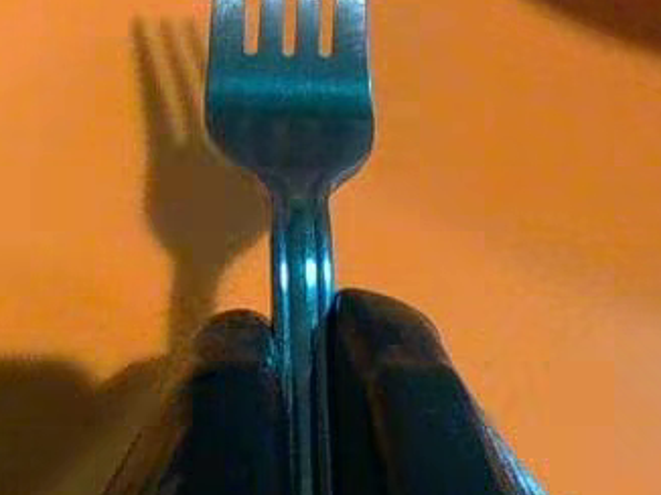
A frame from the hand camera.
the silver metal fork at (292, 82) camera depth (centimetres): 12.4
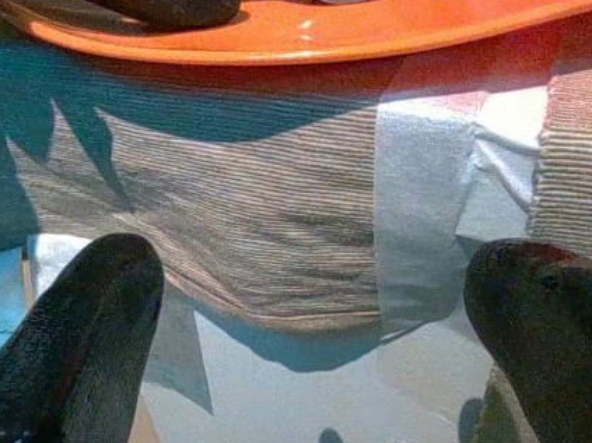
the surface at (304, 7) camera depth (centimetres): 17.2
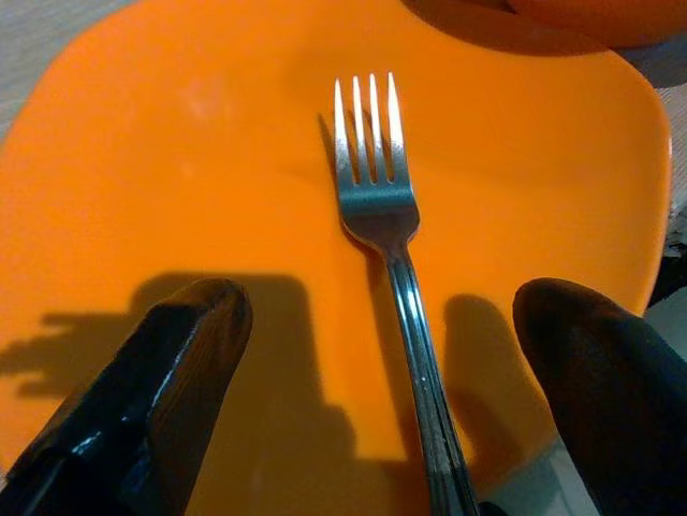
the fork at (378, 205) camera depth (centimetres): 13.8
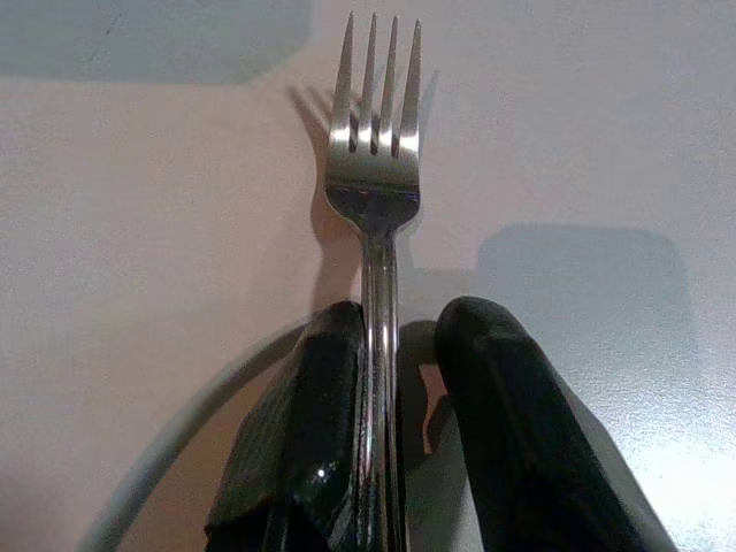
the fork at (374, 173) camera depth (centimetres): 11.6
